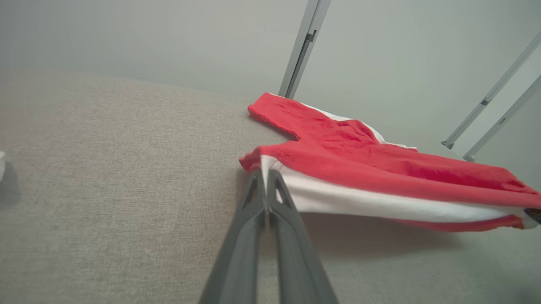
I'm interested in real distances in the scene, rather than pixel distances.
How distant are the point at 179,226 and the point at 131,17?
61.0 cm

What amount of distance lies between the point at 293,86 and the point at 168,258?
70.9 centimetres

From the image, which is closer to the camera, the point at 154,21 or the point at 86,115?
the point at 86,115

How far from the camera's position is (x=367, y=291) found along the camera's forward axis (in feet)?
0.56

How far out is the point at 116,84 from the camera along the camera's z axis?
318 mm

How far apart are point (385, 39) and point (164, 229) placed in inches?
34.25

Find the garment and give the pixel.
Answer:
[359,168]

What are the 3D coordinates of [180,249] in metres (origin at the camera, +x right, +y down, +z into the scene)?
(-0.066, 0.065, 0.149)

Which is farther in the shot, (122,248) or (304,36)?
(304,36)

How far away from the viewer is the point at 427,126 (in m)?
1.02

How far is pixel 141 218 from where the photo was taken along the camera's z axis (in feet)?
0.51

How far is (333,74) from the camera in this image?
75.2 centimetres

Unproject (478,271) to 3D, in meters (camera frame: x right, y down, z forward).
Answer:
(0.239, 0.129, 0.225)

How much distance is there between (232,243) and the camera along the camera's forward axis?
0.208ft

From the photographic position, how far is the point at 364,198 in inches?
5.06

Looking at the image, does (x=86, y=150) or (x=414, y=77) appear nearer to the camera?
(x=86, y=150)

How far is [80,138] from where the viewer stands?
19.7 cm

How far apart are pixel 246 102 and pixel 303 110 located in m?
0.11
